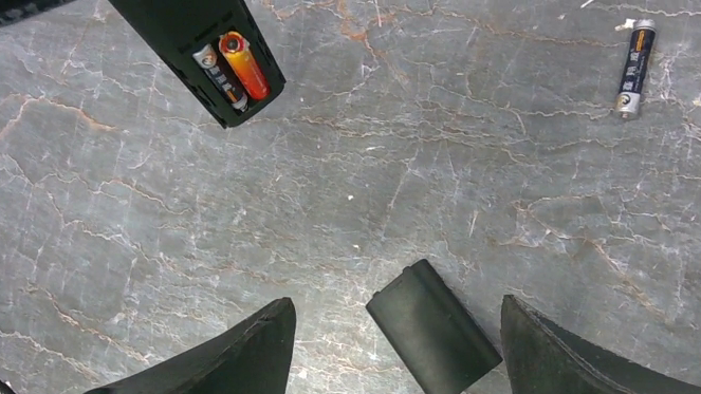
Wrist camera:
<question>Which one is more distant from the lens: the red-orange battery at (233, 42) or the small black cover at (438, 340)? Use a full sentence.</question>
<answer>Seen from the camera, of the red-orange battery at (233, 42) and the small black cover at (438, 340) the further one is the small black cover.</answer>
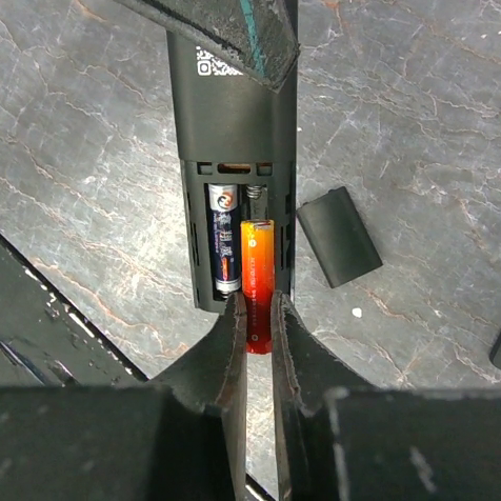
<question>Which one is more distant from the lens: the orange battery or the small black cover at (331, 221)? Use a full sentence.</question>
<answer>Seen from the camera, of the orange battery and the small black cover at (331, 221) the further one is the small black cover.</answer>
